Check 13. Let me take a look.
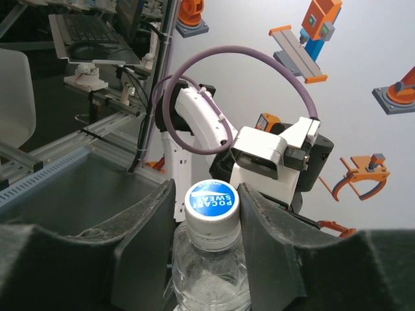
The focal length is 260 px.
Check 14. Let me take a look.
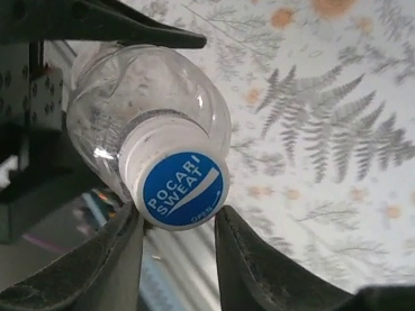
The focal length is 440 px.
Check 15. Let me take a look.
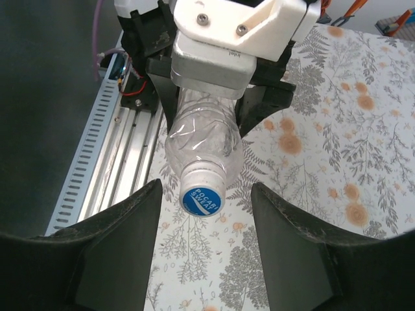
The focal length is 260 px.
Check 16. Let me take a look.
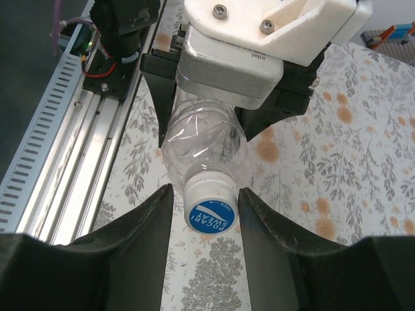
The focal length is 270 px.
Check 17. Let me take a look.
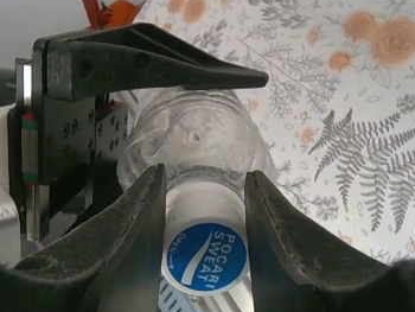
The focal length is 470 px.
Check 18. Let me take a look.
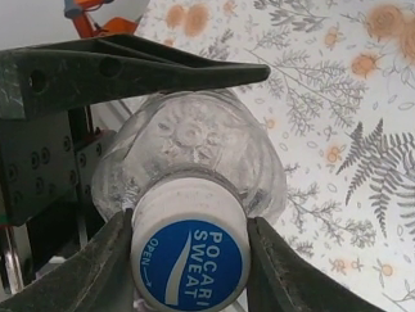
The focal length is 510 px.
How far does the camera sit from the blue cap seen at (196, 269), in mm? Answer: 118 mm
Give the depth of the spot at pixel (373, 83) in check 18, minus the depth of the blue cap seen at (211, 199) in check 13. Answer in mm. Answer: 299 mm
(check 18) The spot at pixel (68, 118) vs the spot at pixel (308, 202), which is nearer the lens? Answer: the spot at pixel (68, 118)
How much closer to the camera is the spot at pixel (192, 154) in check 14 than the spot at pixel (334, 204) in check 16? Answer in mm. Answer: 382 mm
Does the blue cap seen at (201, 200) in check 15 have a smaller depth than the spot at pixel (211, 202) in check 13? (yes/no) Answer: no
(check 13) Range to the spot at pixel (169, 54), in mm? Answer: 725 mm
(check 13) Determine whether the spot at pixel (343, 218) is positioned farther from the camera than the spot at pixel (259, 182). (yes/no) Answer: yes
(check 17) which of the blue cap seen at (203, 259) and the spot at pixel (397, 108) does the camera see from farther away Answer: the spot at pixel (397, 108)
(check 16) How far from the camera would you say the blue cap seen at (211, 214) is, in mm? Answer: 142 mm
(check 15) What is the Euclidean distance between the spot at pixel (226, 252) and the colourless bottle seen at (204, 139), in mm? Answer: 279 mm
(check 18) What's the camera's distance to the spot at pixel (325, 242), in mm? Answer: 443 mm
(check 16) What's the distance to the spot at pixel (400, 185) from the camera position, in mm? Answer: 565 mm
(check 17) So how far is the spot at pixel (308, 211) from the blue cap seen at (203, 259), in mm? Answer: 330 mm
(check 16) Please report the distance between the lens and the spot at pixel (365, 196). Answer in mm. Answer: 530 mm
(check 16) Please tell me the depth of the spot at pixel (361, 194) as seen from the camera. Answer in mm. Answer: 529 mm
